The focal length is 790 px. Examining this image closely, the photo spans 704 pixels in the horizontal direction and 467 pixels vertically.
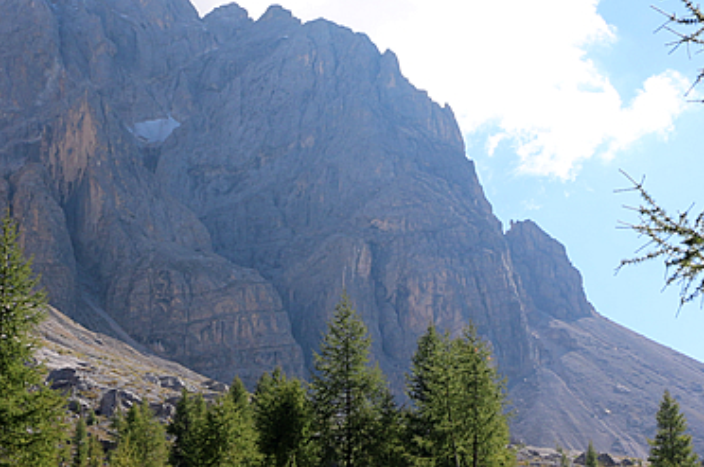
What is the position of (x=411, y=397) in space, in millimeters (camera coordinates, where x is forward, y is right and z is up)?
(51809, 3932, -10646)

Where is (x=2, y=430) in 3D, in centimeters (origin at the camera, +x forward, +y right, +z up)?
(2692, -1164, -652)

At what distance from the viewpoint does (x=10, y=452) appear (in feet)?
88.9

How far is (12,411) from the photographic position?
2680 cm

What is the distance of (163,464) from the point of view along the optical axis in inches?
2391

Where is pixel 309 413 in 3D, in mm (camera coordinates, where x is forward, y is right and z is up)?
(49288, -2585, -11021)

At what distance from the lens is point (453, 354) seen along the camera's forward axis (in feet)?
161

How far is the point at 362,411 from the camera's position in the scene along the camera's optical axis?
49.6 m

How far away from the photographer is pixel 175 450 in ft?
207

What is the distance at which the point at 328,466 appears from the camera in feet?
165

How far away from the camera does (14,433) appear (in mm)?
26961

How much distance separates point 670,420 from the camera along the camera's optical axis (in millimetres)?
58887
